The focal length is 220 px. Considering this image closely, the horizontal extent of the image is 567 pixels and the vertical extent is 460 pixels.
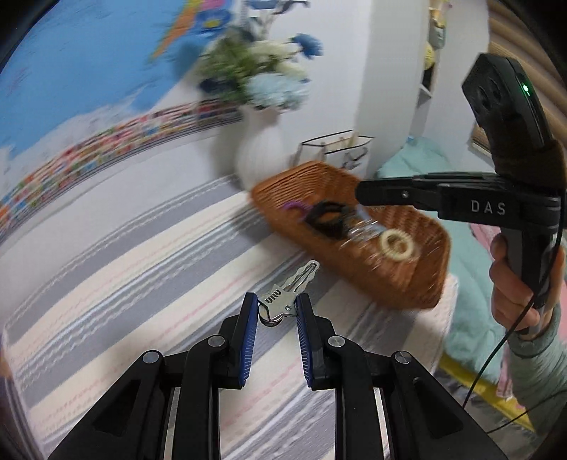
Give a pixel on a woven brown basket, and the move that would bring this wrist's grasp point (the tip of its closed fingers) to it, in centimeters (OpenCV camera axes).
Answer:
[418,276], offset (19.9, 1.5, 13.2)

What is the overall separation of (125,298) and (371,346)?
32.0cm

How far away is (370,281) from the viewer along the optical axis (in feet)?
0.755

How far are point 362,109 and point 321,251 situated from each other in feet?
2.381

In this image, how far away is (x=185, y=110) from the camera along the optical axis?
295mm

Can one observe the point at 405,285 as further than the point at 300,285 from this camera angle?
Yes

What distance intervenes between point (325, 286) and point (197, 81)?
0.380 meters

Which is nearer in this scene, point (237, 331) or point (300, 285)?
point (237, 331)

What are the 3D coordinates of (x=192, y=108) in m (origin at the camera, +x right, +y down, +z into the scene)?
(-0.148, -0.227, 0.301)

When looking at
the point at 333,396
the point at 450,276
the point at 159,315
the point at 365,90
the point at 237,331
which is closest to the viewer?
the point at 237,331

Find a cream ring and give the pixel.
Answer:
(397, 246)

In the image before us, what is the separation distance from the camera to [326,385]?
0.066m

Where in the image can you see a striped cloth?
[141, 269]

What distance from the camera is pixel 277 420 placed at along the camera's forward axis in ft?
0.532

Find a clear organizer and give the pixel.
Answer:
[337,149]

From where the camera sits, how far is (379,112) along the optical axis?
65.5 centimetres

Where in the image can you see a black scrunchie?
(328, 219)

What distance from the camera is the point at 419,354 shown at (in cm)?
20.7

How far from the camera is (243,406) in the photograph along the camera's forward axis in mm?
170

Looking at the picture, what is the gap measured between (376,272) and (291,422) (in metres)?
0.178

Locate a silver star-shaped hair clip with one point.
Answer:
(284,301)

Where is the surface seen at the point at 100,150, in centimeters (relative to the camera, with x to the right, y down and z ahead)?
(-26.2, -13.4, 22.0)

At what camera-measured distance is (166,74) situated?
0.745 ft
